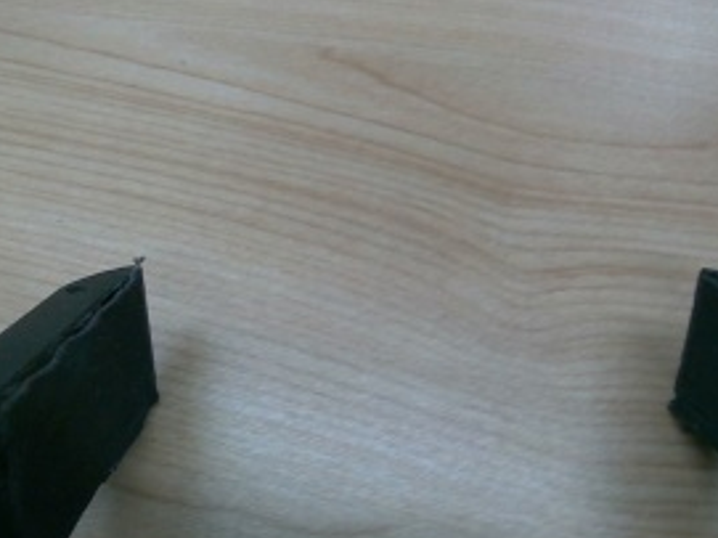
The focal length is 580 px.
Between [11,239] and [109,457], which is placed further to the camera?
[11,239]

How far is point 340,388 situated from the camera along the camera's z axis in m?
0.101

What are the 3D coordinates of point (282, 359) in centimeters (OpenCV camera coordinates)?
(-1.4, 1.6, 10.3)

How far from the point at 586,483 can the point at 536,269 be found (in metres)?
0.039

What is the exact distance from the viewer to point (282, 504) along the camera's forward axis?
93 millimetres

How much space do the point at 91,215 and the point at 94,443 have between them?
0.195 feet

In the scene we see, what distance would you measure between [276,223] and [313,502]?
0.052m

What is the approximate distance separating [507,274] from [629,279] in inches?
0.92

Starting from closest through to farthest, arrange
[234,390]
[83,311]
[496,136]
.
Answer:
[83,311]
[234,390]
[496,136]

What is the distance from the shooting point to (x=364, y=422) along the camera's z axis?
0.098 meters

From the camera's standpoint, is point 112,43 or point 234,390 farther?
point 112,43

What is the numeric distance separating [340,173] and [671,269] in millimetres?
68

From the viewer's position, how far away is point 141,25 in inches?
5.46

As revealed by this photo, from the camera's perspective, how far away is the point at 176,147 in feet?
0.404

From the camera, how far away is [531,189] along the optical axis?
0.118 metres

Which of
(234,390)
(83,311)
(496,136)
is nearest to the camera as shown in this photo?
(83,311)

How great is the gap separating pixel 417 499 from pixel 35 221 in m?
0.091

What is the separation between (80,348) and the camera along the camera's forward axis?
6.7cm

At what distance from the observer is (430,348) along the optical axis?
0.342ft

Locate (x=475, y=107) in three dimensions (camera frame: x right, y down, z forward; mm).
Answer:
(26, -36, 128)

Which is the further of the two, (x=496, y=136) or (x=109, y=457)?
(x=496, y=136)

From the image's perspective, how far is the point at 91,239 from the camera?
11.4 cm

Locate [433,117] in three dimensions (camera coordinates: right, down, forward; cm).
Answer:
(1.6, -3.3, 12.6)
